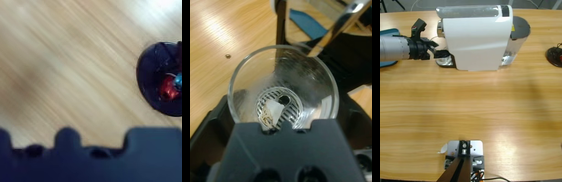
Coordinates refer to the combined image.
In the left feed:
What's the depth of the point at (45,4) in this frame (m)? Leave out the unit. 0.357
What's the depth of the point at (123,112) in this frame (m)? Leave out the unit. 0.375
What's the depth of the point at (176,89) in this frame (m)? Leave out the unit. 0.364
